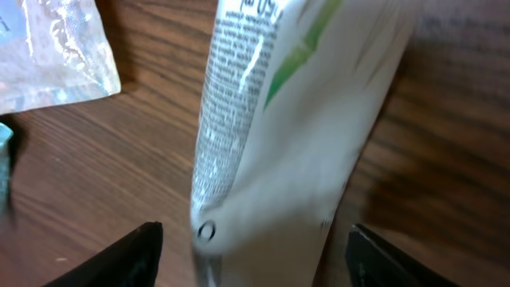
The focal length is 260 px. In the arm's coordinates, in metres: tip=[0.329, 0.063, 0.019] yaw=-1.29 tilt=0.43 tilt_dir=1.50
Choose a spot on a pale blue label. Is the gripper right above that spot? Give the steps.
Pale blue label: at (13, 22)
Where the gripper would land: (252, 237)
Offset right in the picture ≈ -0.131 m
Offset up in the picture ≈ 0.080 m
Picture right, in the arm's axes = (cos(yaw), sin(yaw)) = (cos(-1.29), sin(-1.29)) = (0.277, -0.961)
Picture up, in the arm's axes = (-sin(yaw), cos(yaw)) = (0.961, 0.277)
Move = offset right × picture right + offset up × picture up = -0.131 × (0.277, -0.961) + 0.080 × (0.961, 0.277) = (0.041, 0.148) m
Target = tip + move = (0.329, 0.063) + (0.041, 0.148) = (0.370, 0.211) m
Distance to move = √(0.041² + 0.148²) = 0.154 m
Lined up (within 0.02 m)? 0.154 ≥ 0.02, so no
